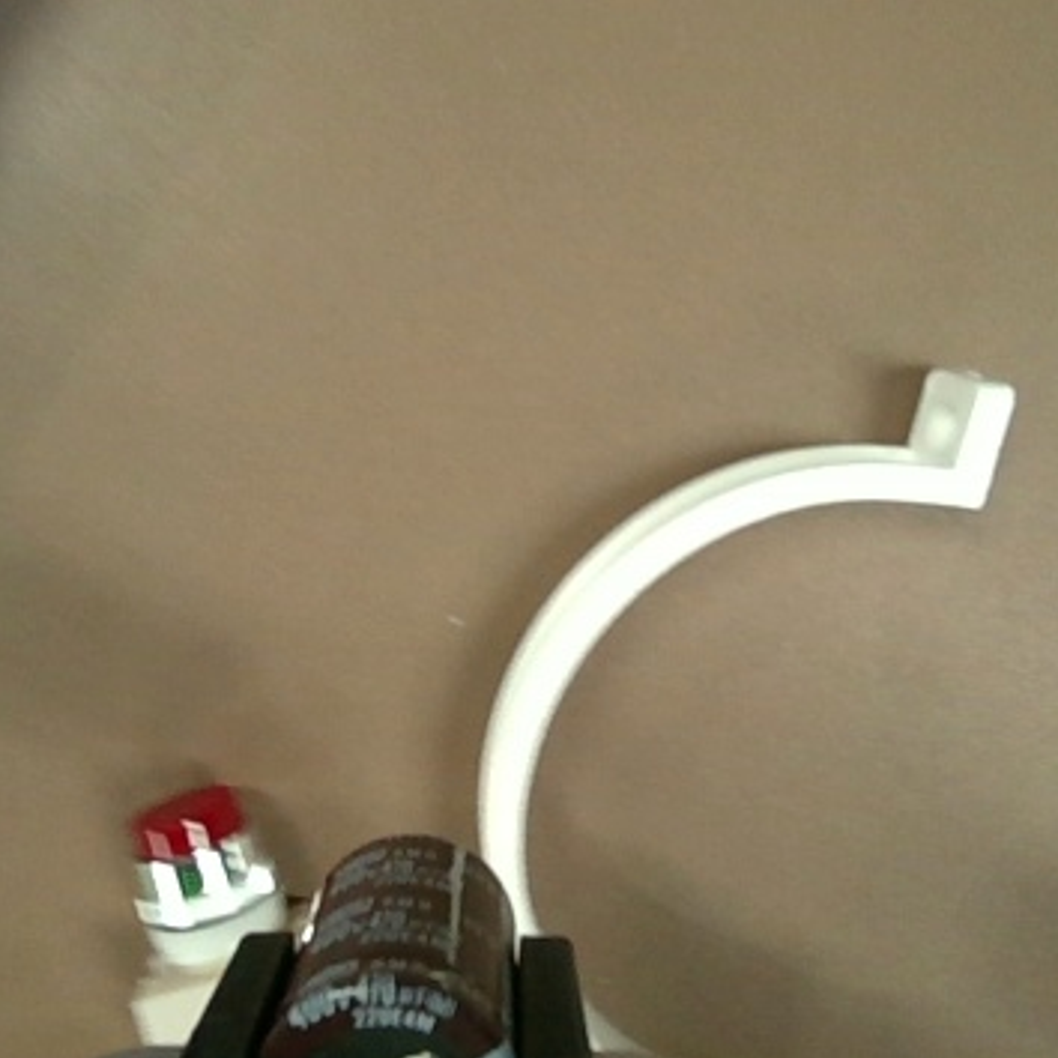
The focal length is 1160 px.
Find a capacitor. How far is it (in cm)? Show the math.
Location: (387, 1008)
Edge pixels: (263, 1035), (511, 1022)
Apparent size = √((511 − 263)² + (1035 − 1022)²) = 248 px
Physical size ≈ 2.7 cm
Depth = focal length × physical size ÷ apparent size = 1160 × 2.7 ÷ 248 = 12.6 cm
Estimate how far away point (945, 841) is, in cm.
26.7
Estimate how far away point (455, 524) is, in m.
0.248
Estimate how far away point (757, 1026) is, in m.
0.272
